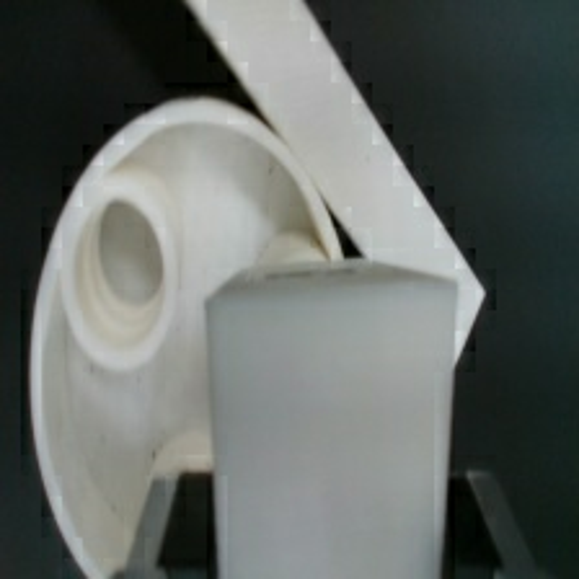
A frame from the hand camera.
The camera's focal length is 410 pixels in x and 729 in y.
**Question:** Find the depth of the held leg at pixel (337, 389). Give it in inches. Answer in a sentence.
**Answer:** The held leg at pixel (337, 389) sits 2.8 inches from the camera.

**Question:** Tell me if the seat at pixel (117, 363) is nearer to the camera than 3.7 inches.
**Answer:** no

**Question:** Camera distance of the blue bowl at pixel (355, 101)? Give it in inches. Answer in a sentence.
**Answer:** I don't see any blue bowl in this image.

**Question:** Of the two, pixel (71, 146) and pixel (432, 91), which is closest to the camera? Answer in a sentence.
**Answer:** Of pixel (71, 146) and pixel (432, 91), the lower depth value goes to pixel (71, 146).

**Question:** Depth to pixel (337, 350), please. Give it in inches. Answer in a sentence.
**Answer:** Pixel (337, 350) has a depth from the camera of 2.7 inches.

